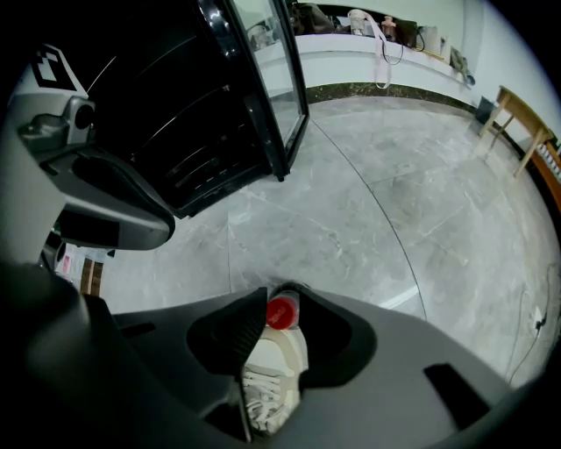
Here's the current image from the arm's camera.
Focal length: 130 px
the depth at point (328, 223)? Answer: The depth is 11.9 in.
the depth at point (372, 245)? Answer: The depth is 10.0 in.
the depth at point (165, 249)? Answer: The depth is 16.3 in.
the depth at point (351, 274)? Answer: The depth is 9.5 in.
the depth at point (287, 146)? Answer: The depth is 14.5 in.
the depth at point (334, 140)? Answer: The depth is 16.6 in.
